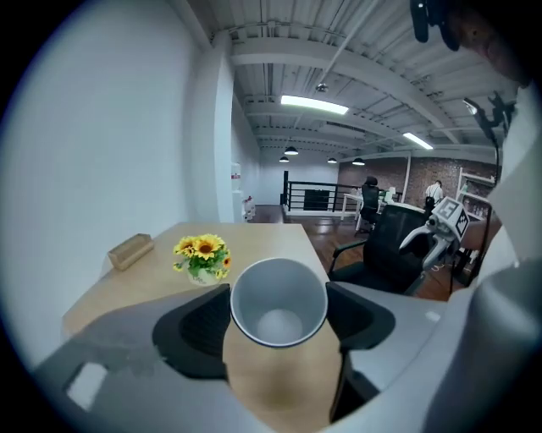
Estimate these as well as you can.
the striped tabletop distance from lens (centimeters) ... Can't see any striped tabletop
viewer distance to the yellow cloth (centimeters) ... Not in frame
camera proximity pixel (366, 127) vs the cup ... cup
